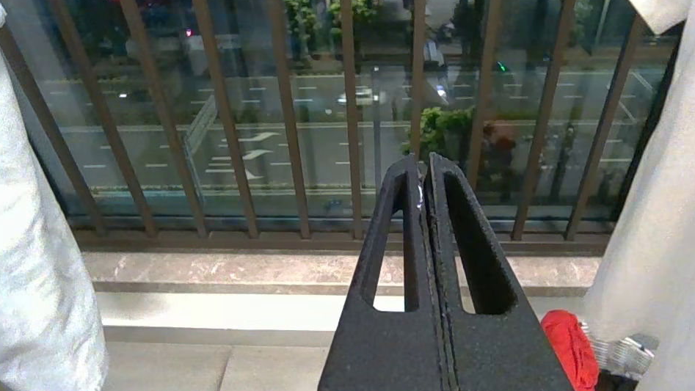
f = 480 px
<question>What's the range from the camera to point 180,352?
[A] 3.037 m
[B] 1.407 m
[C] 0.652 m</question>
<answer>[B] 1.407 m</answer>
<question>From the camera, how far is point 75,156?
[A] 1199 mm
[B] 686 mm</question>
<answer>[A] 1199 mm</answer>
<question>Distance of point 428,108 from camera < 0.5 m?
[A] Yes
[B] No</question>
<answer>[B] No</answer>
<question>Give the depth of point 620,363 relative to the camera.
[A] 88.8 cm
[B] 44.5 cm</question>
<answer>[A] 88.8 cm</answer>
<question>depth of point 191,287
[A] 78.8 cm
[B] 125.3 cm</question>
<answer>[B] 125.3 cm</answer>
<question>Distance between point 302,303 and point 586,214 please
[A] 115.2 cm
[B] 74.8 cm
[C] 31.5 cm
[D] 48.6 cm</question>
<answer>[B] 74.8 cm</answer>
